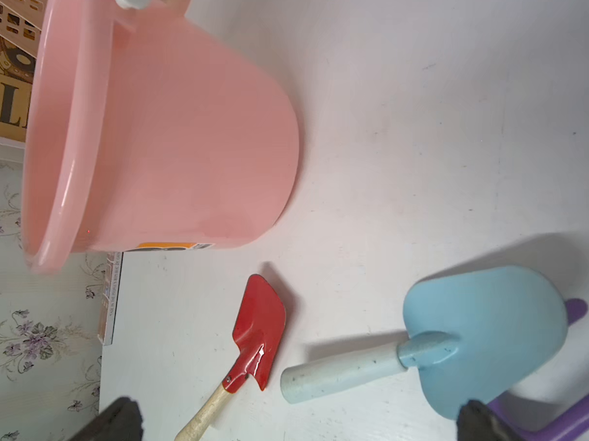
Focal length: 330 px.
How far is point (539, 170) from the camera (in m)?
0.177
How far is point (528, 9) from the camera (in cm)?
18.6
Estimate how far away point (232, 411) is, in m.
0.354
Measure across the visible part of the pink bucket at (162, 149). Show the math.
Real span ≈ 24.4 cm
Opposite edges: (31, 102), (296, 125)
Apparent span = sqrt((296 - 31)^2 + (125 - 102)^2) = 266 px
